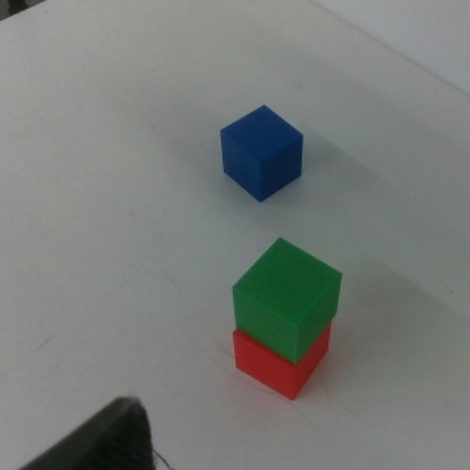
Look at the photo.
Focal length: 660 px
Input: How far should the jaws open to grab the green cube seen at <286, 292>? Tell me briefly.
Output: My estimate is 6.4 cm.
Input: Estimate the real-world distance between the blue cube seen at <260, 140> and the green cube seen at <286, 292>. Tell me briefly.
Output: My estimate is 18.7 cm.
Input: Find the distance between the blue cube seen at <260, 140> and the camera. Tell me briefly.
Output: It's about 54.9 cm away.
